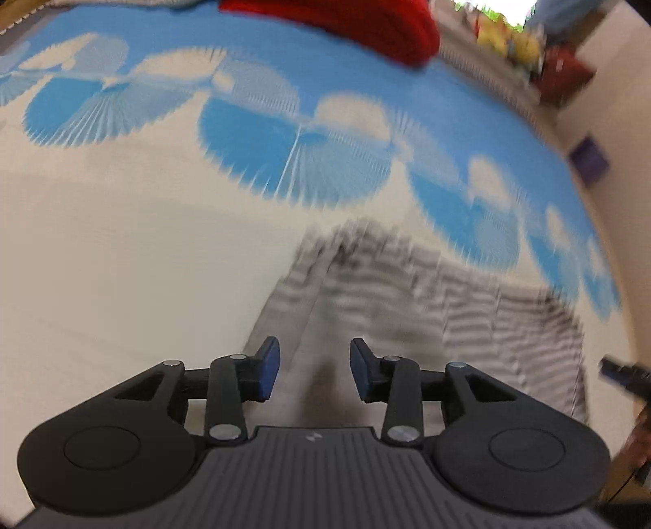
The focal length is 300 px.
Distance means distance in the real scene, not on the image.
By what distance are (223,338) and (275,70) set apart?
432 mm

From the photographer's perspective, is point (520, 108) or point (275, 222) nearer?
point (275, 222)

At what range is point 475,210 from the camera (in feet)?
1.45

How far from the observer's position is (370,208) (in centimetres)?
34.2

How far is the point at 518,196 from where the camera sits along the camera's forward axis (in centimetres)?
54.8

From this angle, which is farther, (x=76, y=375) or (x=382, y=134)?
(x=382, y=134)

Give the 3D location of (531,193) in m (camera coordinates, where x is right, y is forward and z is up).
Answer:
(0.529, 0.595, 0.192)

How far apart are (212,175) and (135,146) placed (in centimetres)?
9.9

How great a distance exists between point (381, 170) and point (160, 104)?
0.998ft

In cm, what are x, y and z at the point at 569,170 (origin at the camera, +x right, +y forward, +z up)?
(109.3, 91.8, 43.7)

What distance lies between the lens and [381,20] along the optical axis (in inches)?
20.90

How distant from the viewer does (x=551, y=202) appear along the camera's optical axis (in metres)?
0.64

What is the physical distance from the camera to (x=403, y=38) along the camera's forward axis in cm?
57.0

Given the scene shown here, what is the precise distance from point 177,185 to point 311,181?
0.475 feet

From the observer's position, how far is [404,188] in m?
0.39

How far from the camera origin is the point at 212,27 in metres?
0.44

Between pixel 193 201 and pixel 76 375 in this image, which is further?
pixel 193 201

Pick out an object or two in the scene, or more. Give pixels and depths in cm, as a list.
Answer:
- blanket (121, 243): 21.6 cm
